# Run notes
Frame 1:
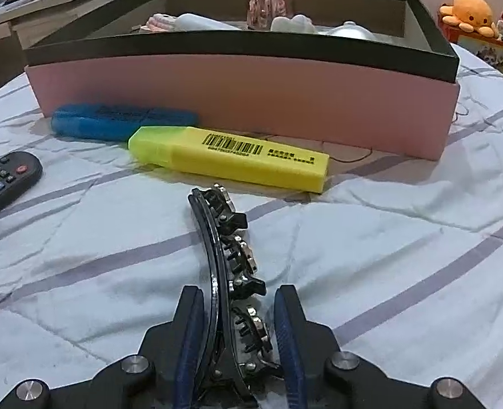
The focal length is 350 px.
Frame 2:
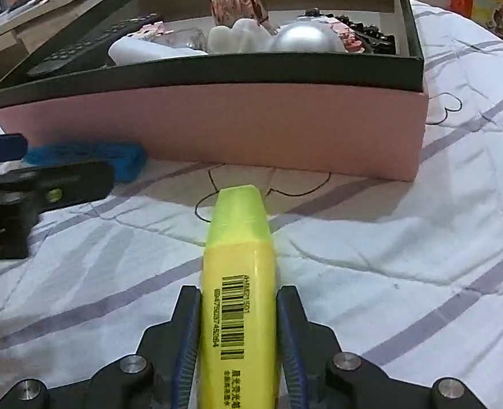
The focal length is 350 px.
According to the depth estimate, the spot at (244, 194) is 143 mm from the camera.
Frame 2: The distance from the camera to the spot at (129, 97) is 156 mm.
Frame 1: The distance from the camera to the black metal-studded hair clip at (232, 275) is 124 mm.
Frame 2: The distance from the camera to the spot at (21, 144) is 198 mm.
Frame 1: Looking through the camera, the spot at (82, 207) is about 158 mm away.
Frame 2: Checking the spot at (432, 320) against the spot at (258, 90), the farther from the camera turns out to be the spot at (258, 90).
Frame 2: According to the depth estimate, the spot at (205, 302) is 113 mm from the camera.
